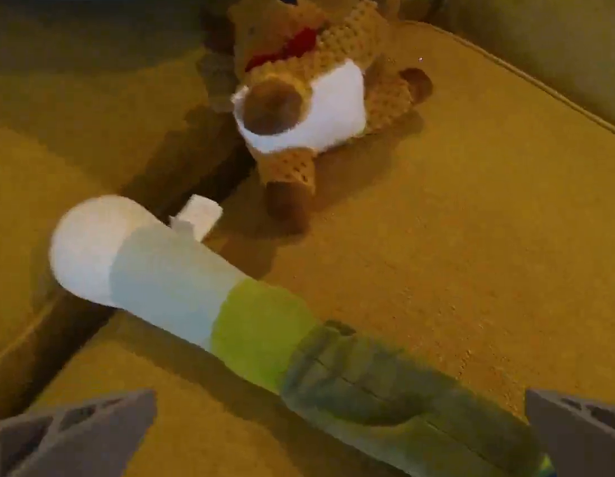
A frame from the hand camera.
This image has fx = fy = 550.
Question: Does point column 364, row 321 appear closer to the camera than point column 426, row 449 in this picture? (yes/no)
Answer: no

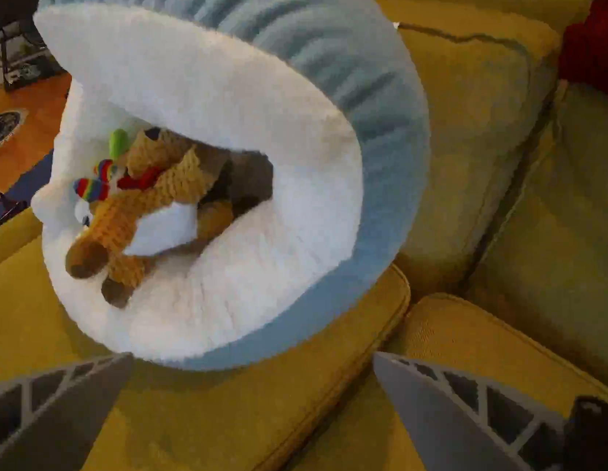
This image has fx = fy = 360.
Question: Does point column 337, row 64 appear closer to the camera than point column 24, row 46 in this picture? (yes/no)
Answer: yes

